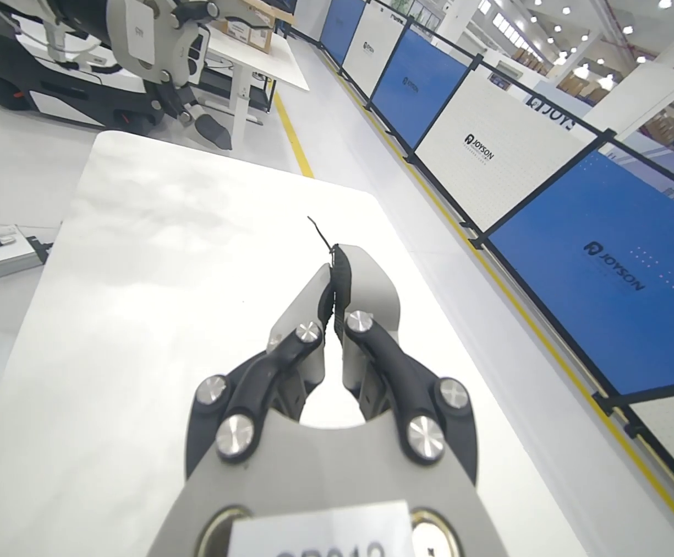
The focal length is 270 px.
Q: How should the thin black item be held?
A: Grip it lightly but firmly between the fingertips so that it doesn't slip or bend.
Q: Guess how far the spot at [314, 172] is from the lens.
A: 188.7 centimeters
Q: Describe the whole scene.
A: A grey two-fingered gripper with black linkages reaches over a white tabletop, holding a thin, dark strand at its tips. On the right, a row of blue and white panels with JOYSON logos runs beside yellow floor lines. Other robotic equipment and another white table with a cardboard box stand at the upper left.
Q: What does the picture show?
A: A robot gripper holds a thin black strand above a white table in a large, bright indoor workspace.
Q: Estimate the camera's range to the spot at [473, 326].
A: 162.9 centimeters
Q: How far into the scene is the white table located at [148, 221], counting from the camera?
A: 33.7 centimeters
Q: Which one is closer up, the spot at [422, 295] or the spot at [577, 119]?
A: The spot at [422, 295]
